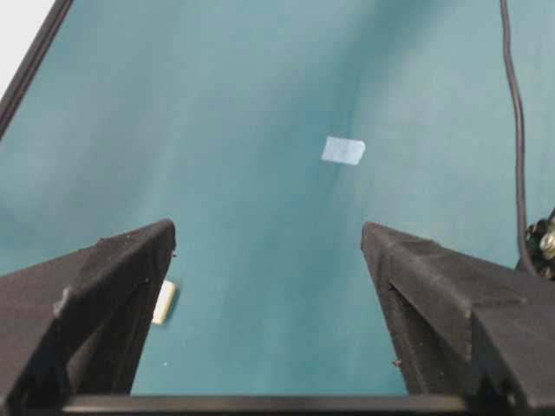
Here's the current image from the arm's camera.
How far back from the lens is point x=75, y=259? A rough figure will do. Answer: 11 cm.
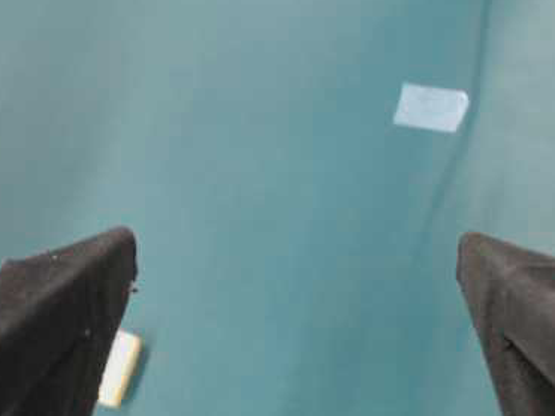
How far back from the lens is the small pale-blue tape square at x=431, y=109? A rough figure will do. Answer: 38 cm.
